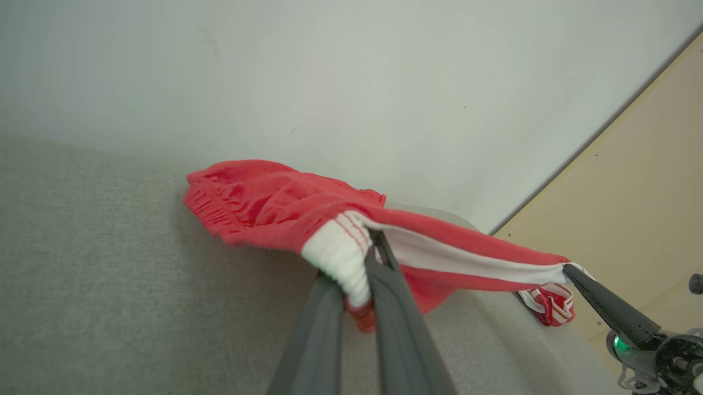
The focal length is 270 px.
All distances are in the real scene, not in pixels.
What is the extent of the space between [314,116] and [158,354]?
415 mm

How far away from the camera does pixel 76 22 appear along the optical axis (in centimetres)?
26.9

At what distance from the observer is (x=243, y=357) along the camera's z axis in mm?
139

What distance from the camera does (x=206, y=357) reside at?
130 mm

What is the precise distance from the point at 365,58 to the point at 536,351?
483mm

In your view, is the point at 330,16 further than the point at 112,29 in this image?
Yes

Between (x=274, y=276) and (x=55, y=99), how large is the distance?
1.180 feet

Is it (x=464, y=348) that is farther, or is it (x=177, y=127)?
(x=177, y=127)

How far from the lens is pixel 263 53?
38.2 cm

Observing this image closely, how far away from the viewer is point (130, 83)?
1.079 feet

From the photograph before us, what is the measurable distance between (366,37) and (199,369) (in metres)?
0.462

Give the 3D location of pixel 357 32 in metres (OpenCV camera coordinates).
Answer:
(0.011, -0.246, 0.423)

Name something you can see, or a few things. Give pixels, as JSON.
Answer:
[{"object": "white hem", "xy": [341, 258]}]

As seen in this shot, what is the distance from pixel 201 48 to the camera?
1.122 ft

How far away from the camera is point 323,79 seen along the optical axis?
0.446m

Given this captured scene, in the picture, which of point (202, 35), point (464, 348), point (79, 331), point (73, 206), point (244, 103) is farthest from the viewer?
point (244, 103)

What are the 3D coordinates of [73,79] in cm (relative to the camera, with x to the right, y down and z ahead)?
(-32.6, -12.7, 29.8)

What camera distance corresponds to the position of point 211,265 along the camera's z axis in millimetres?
174
